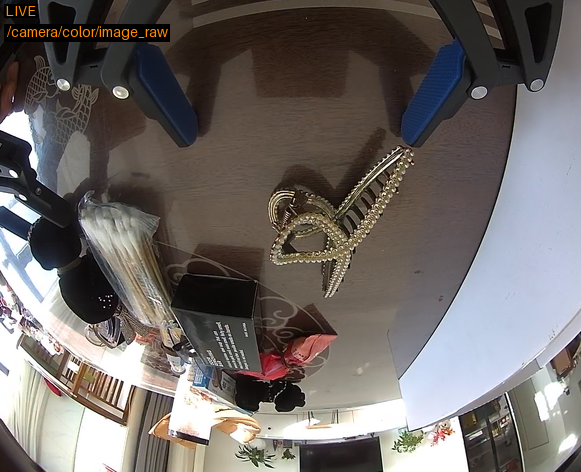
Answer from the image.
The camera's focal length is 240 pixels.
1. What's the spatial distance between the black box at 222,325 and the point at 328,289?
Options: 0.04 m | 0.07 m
0.07 m
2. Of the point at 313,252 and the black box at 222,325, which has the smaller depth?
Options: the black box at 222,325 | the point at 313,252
the point at 313,252
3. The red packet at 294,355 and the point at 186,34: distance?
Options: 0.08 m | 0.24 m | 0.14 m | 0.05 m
0.24 m
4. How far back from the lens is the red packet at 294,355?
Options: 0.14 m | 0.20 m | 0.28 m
0.20 m
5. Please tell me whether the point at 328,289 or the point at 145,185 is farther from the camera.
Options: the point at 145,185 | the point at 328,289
the point at 328,289
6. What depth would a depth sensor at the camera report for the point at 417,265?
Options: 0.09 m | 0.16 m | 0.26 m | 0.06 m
0.16 m
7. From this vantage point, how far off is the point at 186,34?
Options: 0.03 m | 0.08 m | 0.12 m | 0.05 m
0.08 m
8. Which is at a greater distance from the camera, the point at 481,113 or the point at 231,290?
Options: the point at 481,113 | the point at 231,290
the point at 231,290
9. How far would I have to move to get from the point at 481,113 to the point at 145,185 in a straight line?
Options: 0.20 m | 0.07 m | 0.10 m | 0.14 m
0.20 m
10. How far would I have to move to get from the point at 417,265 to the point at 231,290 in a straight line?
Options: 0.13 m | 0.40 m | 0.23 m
0.13 m
